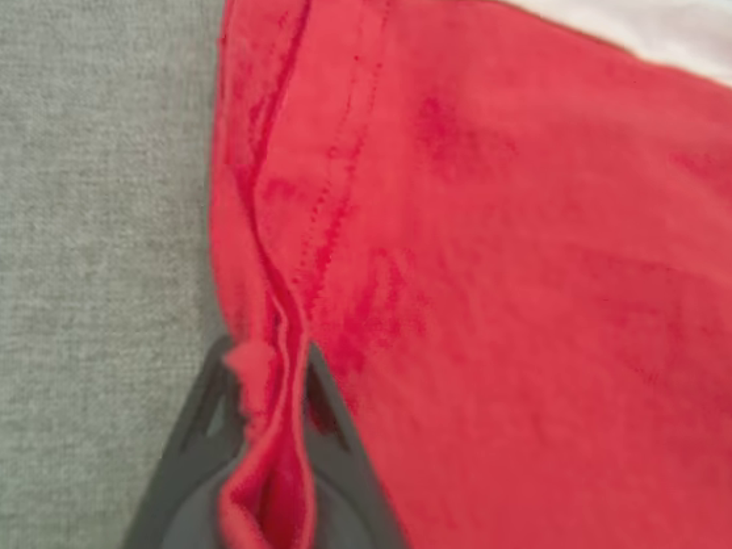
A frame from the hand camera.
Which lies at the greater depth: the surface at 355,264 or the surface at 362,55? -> The surface at 362,55.
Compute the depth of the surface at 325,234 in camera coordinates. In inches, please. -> About 4.7 in.
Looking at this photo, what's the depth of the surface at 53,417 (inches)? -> About 3.5 in.
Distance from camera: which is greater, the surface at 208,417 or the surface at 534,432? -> The surface at 534,432.
